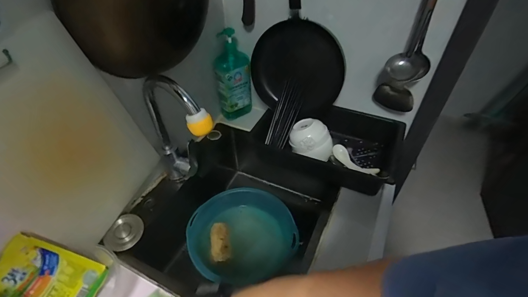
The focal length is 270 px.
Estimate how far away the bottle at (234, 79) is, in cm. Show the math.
Edges: (228, 27), (234, 119)
Actual size across the line of sight ≈ 27.8 cm
Apparent size = sqrt((234 - 228)^2 + (119 - 27)^2) = 92 px
Depth = focal length * actual size / apparent size = 270 * 27.8 / 92 = 81.6 cm
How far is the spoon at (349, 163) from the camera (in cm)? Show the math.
Edges: (332, 147), (376, 175)
Actual size across the line of sight ≈ 13.7 cm
Apparent size = sqrt((376 - 332)^2 + (175 - 147)^2) = 52 px
Depth = focal length * actual size / apparent size = 270 * 13.7 / 52 = 71.1 cm
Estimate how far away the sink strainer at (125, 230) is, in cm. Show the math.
Edges: (138, 216), (111, 250)
Actual size across the line of sight ≈ 9.6 cm
Apparent size = sqrt((138 - 111)^2 + (250 - 216)^2) = 43 px
Depth = focal length * actual size / apparent size = 270 * 9.6 / 43 = 60.3 cm
